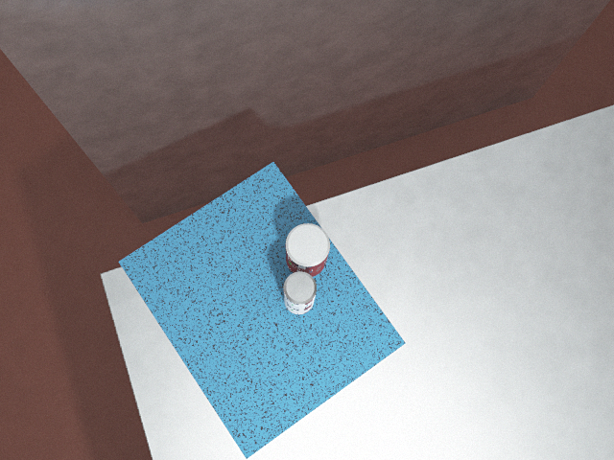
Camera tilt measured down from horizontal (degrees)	75°
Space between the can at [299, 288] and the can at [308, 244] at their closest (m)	0.014 m
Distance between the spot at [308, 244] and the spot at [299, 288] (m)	0.083 m
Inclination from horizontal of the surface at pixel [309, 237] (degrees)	0°
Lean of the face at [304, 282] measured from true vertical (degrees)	90°
